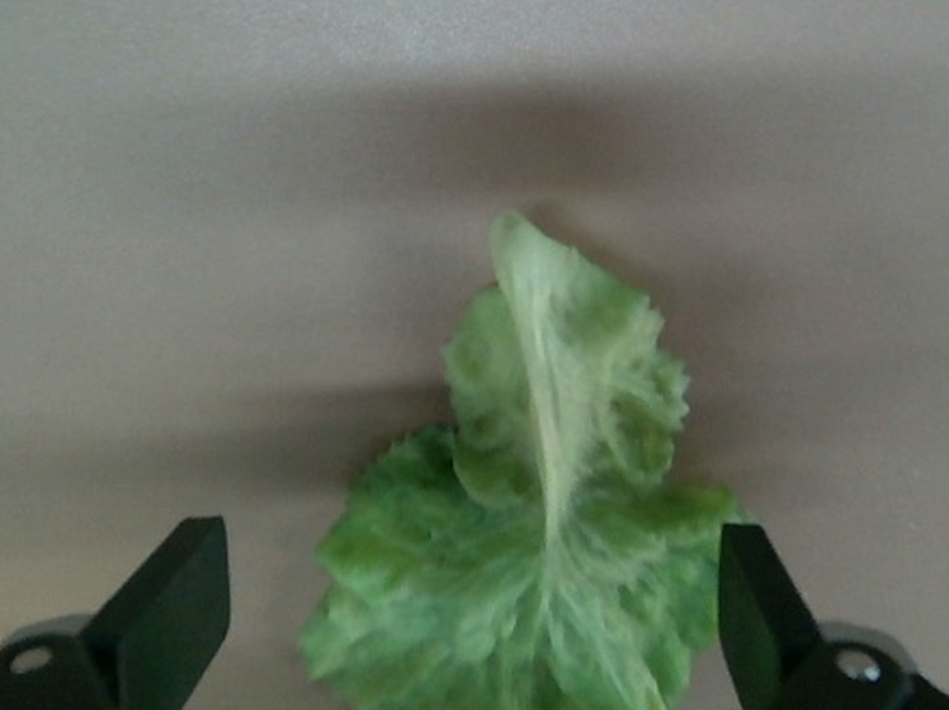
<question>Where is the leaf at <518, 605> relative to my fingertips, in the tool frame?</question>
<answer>right: 0.3 inches, down: 1.7 inches and forward: 2.0 inches</answer>
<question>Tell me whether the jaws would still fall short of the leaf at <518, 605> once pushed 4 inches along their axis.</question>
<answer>no</answer>
